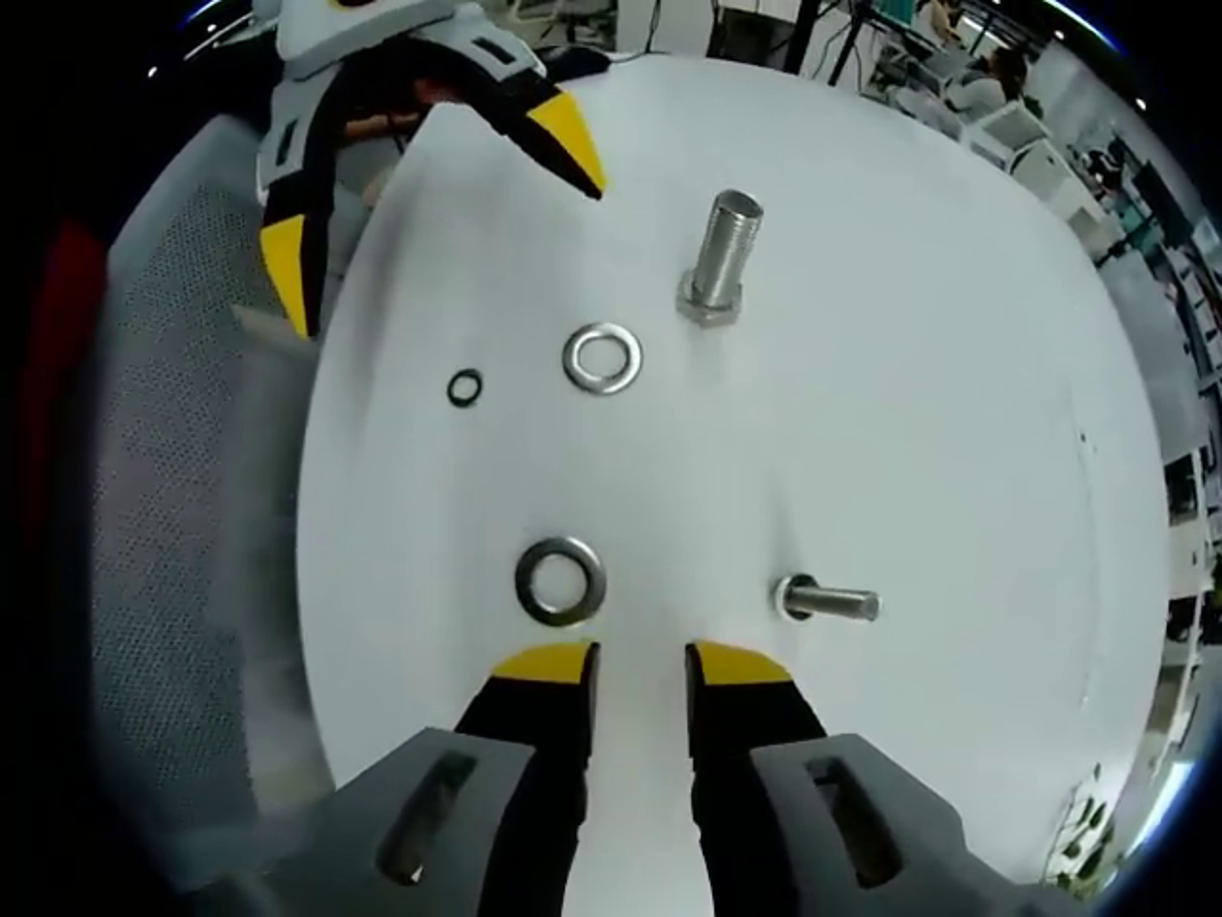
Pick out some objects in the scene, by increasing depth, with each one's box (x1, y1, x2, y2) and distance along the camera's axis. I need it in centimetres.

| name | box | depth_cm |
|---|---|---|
| silver metal bolt | [773, 573, 880, 623] | 14.0 |
| silver metal washer | [516, 537, 607, 627] | 15.2 |
| silver metal bolt | [678, 189, 764, 327] | 16.4 |
| silver metal washer | [563, 323, 643, 395] | 17.2 |

